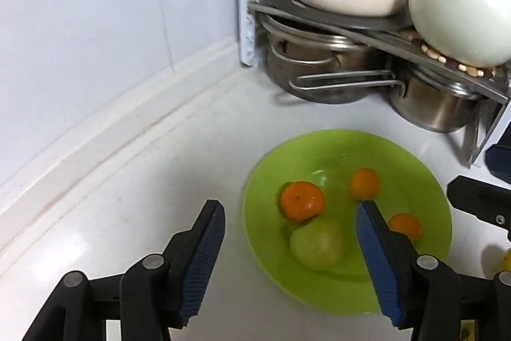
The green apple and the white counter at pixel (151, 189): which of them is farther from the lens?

white counter

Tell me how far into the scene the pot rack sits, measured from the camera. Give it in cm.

34.2

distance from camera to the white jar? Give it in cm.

24.5

